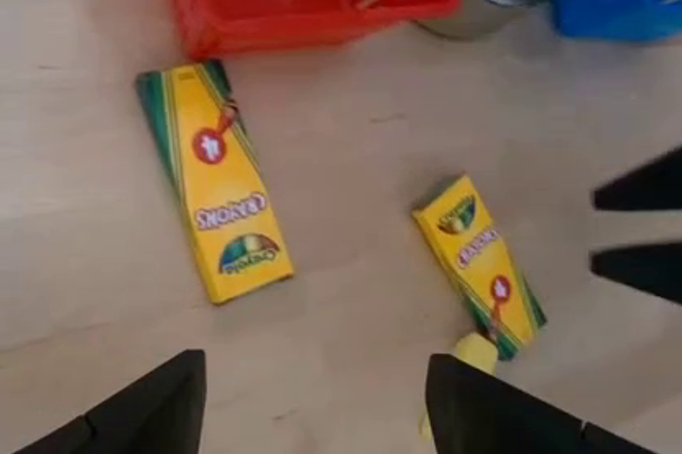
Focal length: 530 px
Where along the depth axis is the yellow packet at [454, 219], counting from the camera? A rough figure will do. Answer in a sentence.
I'd say 27 cm.

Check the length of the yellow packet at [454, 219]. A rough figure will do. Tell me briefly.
10 cm.

